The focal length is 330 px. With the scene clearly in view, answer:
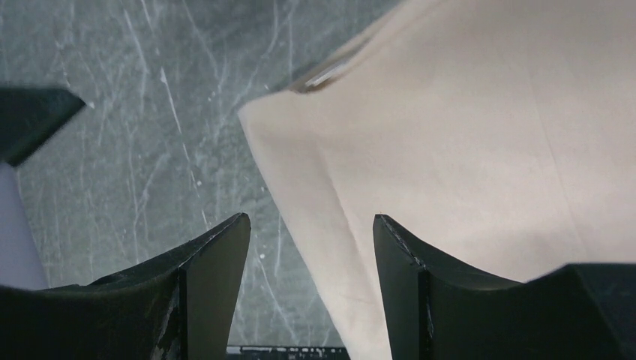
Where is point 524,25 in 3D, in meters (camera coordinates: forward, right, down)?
(0.247, 0.154, -0.117)

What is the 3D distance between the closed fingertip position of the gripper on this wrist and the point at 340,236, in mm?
177

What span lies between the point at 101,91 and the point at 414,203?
0.533 meters

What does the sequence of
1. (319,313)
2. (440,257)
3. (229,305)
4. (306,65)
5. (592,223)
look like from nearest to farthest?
(440,257)
(229,305)
(592,223)
(306,65)
(319,313)

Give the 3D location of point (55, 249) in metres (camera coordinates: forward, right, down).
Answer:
(0.668, -0.558, 0.147)

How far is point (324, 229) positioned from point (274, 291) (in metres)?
0.180

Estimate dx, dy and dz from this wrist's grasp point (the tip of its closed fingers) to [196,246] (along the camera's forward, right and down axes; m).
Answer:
(-0.049, -0.034, 0.002)

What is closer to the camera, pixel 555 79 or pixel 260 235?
pixel 555 79

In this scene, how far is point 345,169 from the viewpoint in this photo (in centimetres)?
32.4

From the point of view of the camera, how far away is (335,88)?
0.928 ft

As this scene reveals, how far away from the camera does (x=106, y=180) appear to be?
0.564 metres

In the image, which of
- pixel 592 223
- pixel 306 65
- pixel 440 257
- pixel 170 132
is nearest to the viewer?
pixel 440 257

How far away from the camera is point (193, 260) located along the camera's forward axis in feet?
0.288

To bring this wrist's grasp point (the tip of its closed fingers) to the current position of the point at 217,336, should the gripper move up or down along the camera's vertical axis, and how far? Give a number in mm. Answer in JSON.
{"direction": "down", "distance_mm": 33}

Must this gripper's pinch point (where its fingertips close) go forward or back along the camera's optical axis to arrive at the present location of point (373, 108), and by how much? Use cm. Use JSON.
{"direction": "forward", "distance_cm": 14.9}

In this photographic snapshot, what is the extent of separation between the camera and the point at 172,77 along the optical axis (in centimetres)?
46.6

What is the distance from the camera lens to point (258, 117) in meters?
0.328

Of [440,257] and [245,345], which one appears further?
[245,345]

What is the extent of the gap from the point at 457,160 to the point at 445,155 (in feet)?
0.037

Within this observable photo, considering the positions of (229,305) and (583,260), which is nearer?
(229,305)

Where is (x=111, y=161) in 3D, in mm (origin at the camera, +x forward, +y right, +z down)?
(550, -362, -29)

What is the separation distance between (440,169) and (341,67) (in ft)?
0.420

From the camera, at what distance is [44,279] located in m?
0.706

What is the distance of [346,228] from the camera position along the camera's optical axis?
321 mm

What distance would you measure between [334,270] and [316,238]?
35 millimetres

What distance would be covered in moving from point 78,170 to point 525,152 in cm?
69.9

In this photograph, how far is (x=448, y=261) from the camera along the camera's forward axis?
3.49 inches
